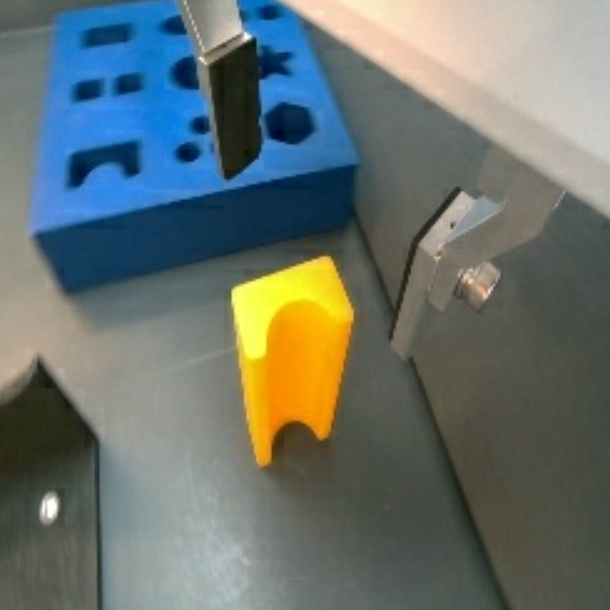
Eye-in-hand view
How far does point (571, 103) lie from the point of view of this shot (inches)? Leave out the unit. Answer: 2.4
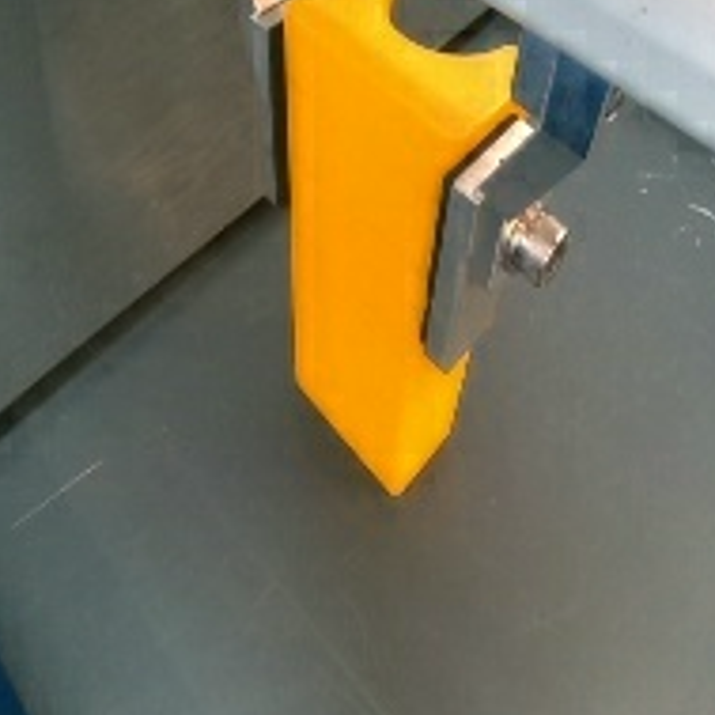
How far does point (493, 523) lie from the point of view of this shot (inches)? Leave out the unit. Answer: 7.2
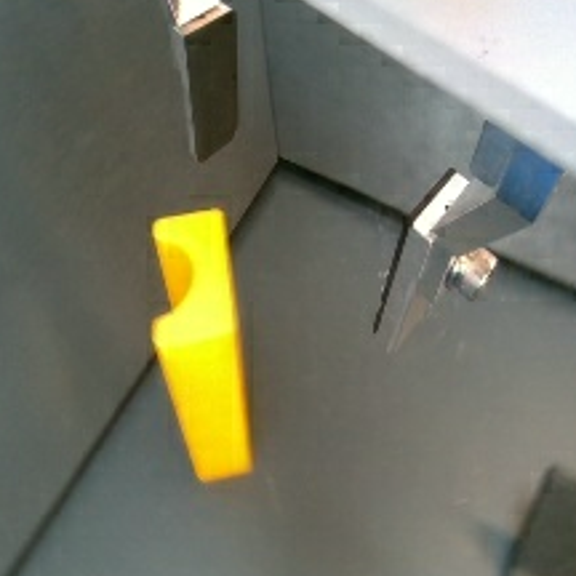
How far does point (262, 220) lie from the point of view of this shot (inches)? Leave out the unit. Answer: 12.4
